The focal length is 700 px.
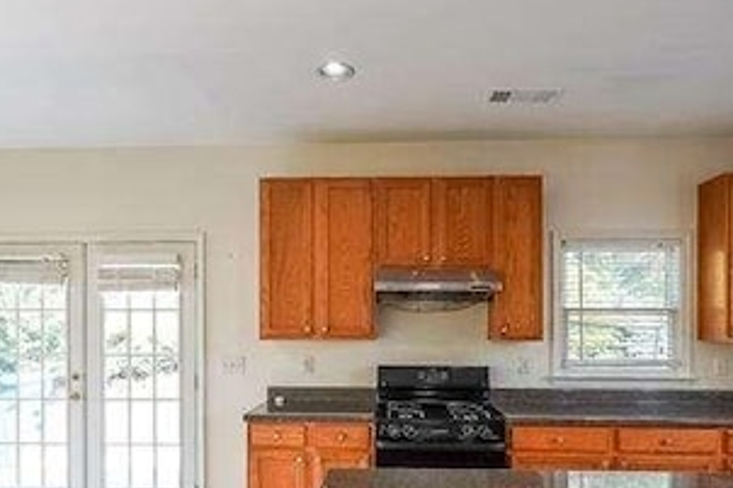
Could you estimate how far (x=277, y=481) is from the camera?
4.00 m

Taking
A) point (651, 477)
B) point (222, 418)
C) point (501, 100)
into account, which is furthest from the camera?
point (222, 418)

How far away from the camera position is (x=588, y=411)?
4248 mm

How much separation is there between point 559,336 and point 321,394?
1.62m

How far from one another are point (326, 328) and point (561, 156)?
193 cm

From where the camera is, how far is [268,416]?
13.3ft

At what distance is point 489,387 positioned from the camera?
14.9ft

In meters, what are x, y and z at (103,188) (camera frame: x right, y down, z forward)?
(-1.84, -0.36, 4.90)

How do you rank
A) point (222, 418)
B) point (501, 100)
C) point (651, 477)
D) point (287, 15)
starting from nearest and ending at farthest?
point (651, 477) < point (287, 15) < point (501, 100) < point (222, 418)

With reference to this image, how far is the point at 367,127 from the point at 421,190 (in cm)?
51

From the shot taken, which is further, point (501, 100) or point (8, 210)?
point (8, 210)

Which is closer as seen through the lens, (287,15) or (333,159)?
(287,15)

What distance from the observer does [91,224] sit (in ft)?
16.0

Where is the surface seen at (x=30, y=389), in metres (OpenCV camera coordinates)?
(-2.38, 1.04, 4.79)

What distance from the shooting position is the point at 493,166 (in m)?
4.77

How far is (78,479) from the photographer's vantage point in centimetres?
469

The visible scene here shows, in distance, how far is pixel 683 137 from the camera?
469 cm

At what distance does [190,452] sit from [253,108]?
7.77 ft

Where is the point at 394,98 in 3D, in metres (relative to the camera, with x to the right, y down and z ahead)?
(0.14, -0.76, 3.88)

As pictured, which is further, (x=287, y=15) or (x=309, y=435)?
(x=309, y=435)

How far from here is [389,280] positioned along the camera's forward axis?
4217 mm

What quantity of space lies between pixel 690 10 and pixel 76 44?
8.29 feet

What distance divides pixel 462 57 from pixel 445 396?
2.18 m
